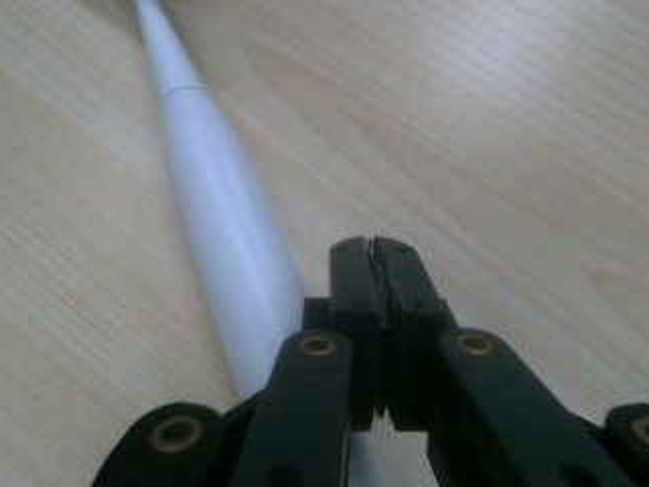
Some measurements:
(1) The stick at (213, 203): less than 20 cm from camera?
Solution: Yes
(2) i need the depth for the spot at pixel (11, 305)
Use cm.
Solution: ~12.5 cm
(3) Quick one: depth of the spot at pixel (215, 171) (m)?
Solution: ~0.133 m
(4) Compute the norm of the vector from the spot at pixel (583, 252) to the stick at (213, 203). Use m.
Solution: ~0.122 m
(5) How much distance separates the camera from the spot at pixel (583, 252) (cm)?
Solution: ~14.7 cm
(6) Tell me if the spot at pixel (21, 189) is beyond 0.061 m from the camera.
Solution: Yes
